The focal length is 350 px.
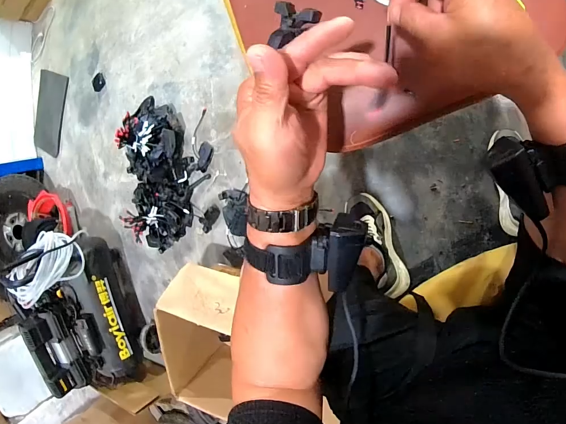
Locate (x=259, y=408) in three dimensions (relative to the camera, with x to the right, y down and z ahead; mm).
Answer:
(-32, 181, 289)

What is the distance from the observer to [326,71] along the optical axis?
223 millimetres

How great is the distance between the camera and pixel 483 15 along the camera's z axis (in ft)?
0.512

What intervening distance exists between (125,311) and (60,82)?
3.006 feet

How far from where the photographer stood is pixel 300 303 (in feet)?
1.014

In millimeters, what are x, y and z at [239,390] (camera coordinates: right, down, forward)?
(-53, 181, 326)

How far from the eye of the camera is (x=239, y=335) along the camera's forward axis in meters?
0.327

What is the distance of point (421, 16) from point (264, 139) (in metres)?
0.136

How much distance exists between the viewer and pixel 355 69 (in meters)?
0.213

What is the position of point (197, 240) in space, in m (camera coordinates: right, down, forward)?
(-0.259, 0.087, 1.029)

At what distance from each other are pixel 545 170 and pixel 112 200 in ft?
4.145

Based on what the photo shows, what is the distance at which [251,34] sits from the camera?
1.295ft

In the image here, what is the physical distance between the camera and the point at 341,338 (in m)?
0.383

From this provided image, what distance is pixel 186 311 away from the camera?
748 mm

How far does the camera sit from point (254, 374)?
1.049 ft
